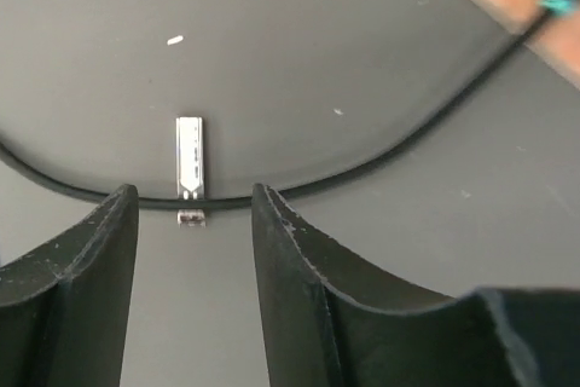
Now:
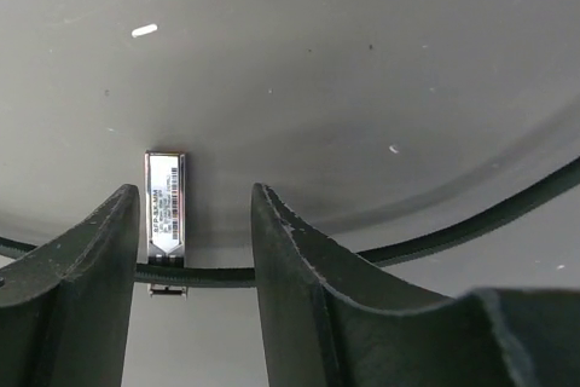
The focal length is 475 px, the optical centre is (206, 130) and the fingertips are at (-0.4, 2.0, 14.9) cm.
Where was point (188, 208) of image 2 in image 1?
[205, 156]
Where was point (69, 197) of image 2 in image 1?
[122, 156]
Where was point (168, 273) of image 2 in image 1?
[192, 206]
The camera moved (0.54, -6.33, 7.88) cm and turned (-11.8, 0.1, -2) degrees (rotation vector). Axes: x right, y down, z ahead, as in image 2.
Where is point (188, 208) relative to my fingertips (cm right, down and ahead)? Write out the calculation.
Same point in image 1: (205, 156)
Lens distortion: small
Corrected for the turn = (205, 156) rotated by (11.8, -0.1, 2) degrees = (205, 58)
Parallax in y = 58 − 208 = -150 px
Pixels from centre = 58 − 130 = -72 px
Depth = (focal length × move down − pixels from centre × move ahead) / parallax = (475 × (-6.33) − (-72) × 7.88) / (-150) = (-3006.75 − (-567.36)) / (-150) = -2439.39 / (-150) = 16.3 cm
Right of the camera = (x − centre x) × depth / focal length = (188 − 206) × 16.3 / 475 = -0.6 cm
Down from the camera = (y − centre y) × depth / focal length = (208 − 130) × 16.3 / 475 = 2.7 cm
Offset = (right, down, depth) − fingertips = (-0.6, 2.7, 16.3) − (-0.4, 2.0, 14.9) = (-0.2, 0.7, 1.4) cm
Between the fingers? maybe
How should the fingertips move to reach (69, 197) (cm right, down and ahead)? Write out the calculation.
Same point in image 1: (122, 156)
Lens distortion: small
Corrected for the turn = (122, 156) rotated by (11.8, -0.1, 2) degrees = (121, 55)
Parallax in y = 55 − 197 = -142 px
Pixels from centre = 55 − 130 = -75 px
Depth = (focal length × move down − pixels from centre × move ahead) / parallax = (475 × (-6.33) − (-75) × 7.88) / (-142) = (-3006.75 − (-591)) / (-142) = -2415.75 / (-142) = 17.0 cm
Right of the camera = (x − centre x) × depth / focal length = (69 − 206) × 17.0 / 475 = -4.9 cm
Down from the camera = (y − centre y) × depth / focal length = (197 − 130) × 17.0 / 475 = 2.4 cm
Offset = (right, down, depth) − fingertips = (-4.9, 2.4, 17.0) − (-0.4, 2.0, 14.9) = (-4.5, 0.4, 2.1) cm
Between the fingers? no
